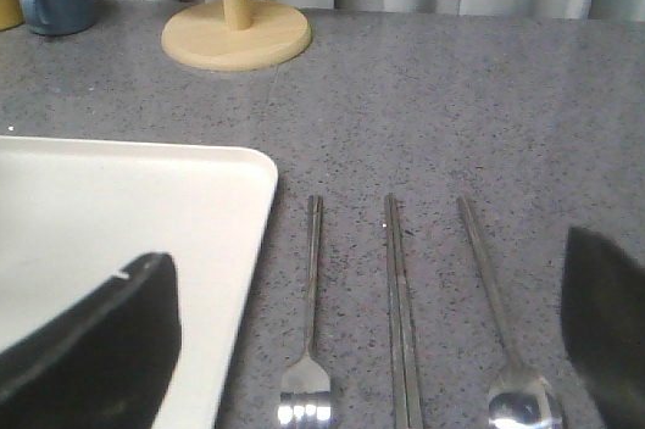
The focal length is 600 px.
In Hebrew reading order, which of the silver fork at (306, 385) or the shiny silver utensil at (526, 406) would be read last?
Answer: the silver fork
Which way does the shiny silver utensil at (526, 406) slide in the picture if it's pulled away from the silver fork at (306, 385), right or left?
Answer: right
